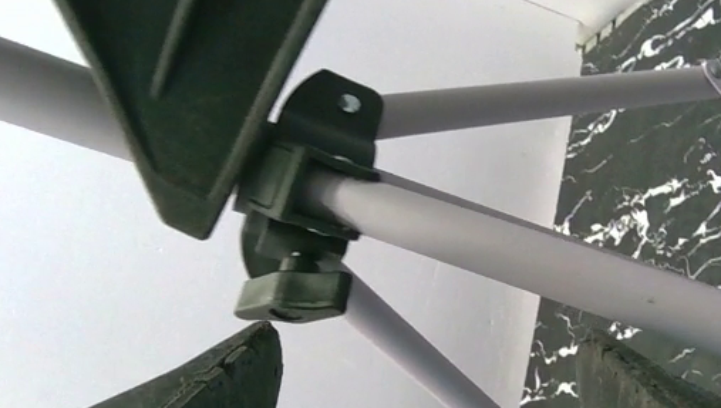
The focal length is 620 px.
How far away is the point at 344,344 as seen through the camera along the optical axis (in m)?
0.580

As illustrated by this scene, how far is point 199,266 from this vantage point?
0.571m

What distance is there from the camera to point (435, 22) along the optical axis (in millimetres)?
688

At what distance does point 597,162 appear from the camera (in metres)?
0.576

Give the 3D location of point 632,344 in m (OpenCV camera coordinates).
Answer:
(0.202, 0.104, 0.431)

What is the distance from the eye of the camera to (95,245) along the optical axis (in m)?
0.562

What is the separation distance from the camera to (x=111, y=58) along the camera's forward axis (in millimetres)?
141

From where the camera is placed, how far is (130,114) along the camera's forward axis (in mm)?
146

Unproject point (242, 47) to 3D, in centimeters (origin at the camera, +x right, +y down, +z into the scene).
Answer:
(-2.4, -3.2, 13.6)

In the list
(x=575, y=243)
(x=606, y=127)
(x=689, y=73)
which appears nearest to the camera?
(x=575, y=243)

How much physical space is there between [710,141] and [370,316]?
35.5cm

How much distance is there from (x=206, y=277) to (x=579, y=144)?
391 mm

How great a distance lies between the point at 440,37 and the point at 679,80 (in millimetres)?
481

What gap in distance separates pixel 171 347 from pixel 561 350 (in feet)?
1.128

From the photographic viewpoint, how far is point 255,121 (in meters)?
0.144

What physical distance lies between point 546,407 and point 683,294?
44.8cm

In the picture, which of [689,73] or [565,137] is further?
[565,137]

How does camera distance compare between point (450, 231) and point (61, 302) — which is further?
point (61, 302)

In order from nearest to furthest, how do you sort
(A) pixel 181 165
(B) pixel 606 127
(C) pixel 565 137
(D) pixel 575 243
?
(D) pixel 575 243 < (A) pixel 181 165 < (B) pixel 606 127 < (C) pixel 565 137

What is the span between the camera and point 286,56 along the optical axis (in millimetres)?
135

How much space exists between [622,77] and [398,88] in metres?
0.458

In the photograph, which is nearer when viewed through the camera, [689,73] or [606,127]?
[689,73]

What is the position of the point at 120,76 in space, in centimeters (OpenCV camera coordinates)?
(-5.1, -2.7, 14.2)
